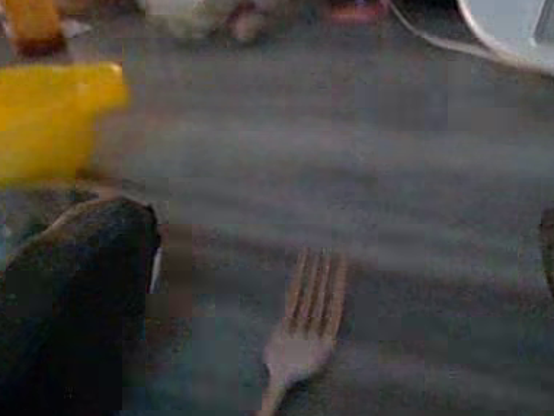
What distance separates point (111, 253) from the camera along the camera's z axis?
0.081 m

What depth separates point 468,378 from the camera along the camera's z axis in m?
0.175

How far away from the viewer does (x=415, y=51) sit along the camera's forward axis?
0.431 m

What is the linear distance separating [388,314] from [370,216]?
0.064 metres

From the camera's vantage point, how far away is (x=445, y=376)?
6.98 inches

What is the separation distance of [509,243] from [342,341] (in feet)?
0.267

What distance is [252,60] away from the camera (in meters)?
0.472

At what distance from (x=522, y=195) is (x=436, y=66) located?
0.175 metres

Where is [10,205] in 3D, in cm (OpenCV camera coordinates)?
(-12.0, -0.1, 27.7)

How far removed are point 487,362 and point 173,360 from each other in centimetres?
10.3

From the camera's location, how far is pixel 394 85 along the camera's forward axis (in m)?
0.384

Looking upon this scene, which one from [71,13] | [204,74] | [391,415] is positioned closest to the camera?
[391,415]

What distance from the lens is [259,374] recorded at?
191 mm

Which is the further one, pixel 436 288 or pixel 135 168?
pixel 135 168

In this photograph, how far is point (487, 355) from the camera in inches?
7.11

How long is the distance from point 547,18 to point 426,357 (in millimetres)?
257

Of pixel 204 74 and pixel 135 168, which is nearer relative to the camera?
pixel 135 168

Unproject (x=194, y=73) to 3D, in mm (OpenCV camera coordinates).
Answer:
(-65, -106, 467)

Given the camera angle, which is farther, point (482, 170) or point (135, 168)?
point (135, 168)

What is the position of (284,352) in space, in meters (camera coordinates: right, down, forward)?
(0.003, 0.047, 0.194)

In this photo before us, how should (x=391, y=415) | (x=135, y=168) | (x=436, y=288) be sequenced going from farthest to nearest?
1. (x=135, y=168)
2. (x=436, y=288)
3. (x=391, y=415)

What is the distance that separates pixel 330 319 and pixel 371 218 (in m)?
0.065

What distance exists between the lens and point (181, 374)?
0.646ft
